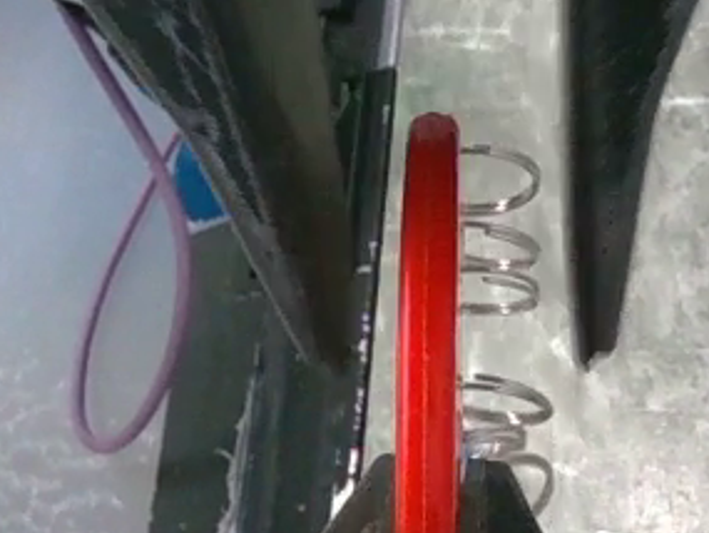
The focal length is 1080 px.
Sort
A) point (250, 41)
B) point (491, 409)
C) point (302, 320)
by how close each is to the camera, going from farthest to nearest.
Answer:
point (491, 409) > point (302, 320) > point (250, 41)

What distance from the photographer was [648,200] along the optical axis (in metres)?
0.433

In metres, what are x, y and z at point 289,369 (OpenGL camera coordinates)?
(-0.029, -0.049, -0.512)

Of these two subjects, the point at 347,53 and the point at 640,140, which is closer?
the point at 640,140

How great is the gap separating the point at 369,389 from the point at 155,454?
0.127 metres

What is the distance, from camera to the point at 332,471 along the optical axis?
0.472 metres

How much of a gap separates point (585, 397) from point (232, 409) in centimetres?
18.4

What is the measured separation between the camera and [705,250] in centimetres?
40.6

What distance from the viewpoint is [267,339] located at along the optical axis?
528 millimetres

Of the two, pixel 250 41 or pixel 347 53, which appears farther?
pixel 347 53

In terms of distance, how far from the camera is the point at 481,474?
0.131 meters

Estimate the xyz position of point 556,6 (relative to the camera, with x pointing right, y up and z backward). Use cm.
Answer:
(9.6, 12.2, -51.2)

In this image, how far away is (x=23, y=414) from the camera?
24.41 inches

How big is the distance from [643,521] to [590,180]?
0.959ft

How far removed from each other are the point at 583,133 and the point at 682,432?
298mm

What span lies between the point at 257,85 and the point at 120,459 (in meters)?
0.472

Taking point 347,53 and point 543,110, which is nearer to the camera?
point 543,110

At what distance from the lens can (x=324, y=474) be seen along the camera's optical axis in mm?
475

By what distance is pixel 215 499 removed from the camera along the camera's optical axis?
1.647ft

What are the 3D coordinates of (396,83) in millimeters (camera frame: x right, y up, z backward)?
(23, 92, -555)

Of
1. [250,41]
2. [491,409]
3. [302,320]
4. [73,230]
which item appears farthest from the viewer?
[73,230]

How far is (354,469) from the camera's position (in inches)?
18.33
